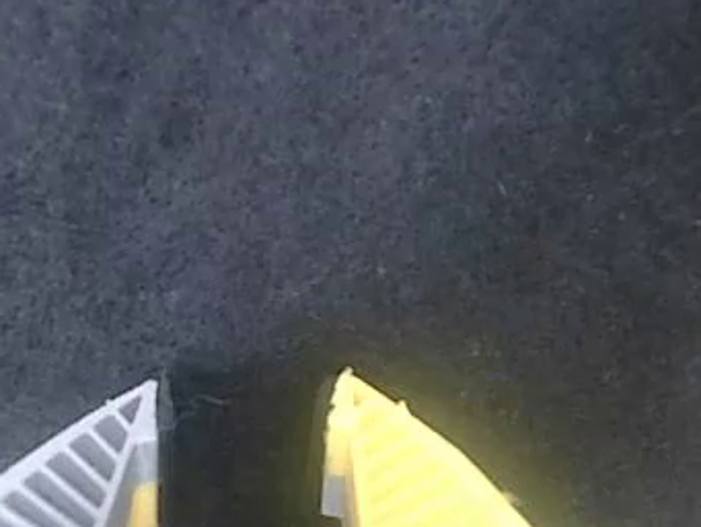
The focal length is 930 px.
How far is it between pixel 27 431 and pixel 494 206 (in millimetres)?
66

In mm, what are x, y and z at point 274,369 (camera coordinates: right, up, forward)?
(-10, -14, 120)

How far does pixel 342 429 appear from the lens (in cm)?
10.9

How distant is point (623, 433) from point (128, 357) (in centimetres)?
6.6

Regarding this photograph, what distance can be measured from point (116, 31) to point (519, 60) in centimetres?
4.8

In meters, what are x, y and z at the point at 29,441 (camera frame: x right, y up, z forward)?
(-0.042, -0.023, 0.119)

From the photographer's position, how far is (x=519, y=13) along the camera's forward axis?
4.42 inches

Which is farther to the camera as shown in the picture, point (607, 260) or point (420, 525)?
point (607, 260)

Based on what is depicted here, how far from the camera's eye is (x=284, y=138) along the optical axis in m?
0.113

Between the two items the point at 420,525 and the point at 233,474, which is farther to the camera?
the point at 233,474

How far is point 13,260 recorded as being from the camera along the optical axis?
11.3 centimetres

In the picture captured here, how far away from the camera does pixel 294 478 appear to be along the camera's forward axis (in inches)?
4.91

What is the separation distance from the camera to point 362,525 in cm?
9.5

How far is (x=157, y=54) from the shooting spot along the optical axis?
10.9 cm

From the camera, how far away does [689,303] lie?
12.4 centimetres

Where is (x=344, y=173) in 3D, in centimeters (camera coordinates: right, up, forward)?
(-0.1, 1.1, 11.5)

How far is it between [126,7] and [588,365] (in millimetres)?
73

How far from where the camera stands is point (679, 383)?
127 mm

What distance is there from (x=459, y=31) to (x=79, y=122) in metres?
0.046

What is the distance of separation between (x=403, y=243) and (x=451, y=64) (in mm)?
22
